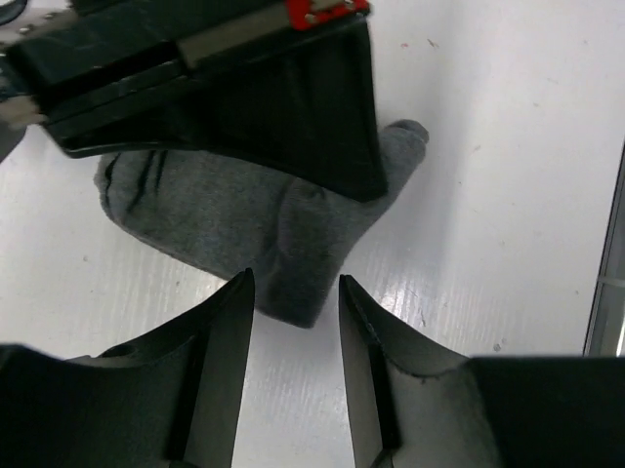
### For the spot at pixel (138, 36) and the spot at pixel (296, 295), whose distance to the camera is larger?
spot at pixel (296, 295)

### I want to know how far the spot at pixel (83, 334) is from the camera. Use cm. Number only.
19.5

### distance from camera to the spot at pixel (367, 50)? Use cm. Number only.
11.3

